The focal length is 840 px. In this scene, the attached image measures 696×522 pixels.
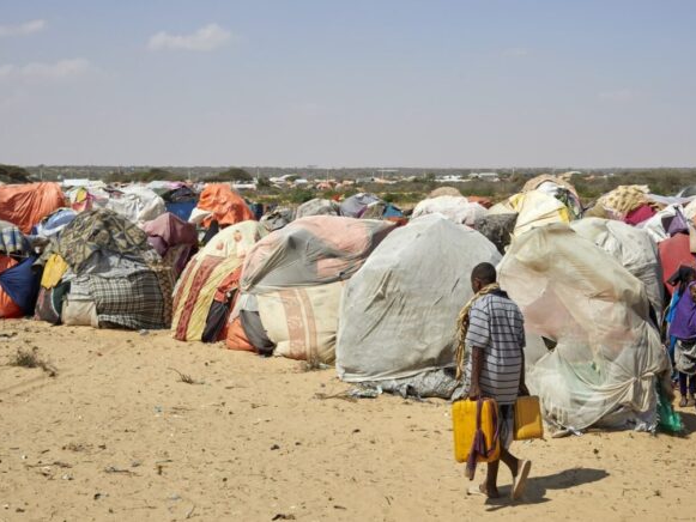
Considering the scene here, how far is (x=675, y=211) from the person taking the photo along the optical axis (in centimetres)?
1286

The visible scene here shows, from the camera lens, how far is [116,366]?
8.96 metres

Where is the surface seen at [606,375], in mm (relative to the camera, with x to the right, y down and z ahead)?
(2083, 921, 6750)

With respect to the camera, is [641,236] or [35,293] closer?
[641,236]

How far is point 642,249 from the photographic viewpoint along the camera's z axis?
9191 mm

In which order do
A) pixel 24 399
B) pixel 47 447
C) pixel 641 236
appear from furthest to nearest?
pixel 641 236 > pixel 24 399 > pixel 47 447

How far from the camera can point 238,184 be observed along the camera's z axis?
5266 centimetres

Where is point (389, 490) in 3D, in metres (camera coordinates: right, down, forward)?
(0.28, 1.52, 5.58)

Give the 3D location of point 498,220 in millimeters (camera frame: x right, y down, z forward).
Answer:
(2091, -556, 11637)

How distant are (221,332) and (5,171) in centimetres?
3340

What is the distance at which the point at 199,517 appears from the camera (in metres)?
5.10

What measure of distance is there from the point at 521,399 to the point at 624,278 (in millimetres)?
2258

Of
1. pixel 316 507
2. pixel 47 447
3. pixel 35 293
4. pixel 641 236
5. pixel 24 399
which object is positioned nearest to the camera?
pixel 316 507

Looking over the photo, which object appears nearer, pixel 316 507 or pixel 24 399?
pixel 316 507

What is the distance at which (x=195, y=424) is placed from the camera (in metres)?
6.99

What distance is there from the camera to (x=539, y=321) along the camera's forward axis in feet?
23.3

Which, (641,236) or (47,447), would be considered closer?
(47,447)

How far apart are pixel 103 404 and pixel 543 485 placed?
156 inches

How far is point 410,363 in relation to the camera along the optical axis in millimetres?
7985

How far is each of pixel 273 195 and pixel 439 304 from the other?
114 feet

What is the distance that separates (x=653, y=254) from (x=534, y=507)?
490 cm

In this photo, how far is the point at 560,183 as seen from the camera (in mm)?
15394

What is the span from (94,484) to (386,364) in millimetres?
3237
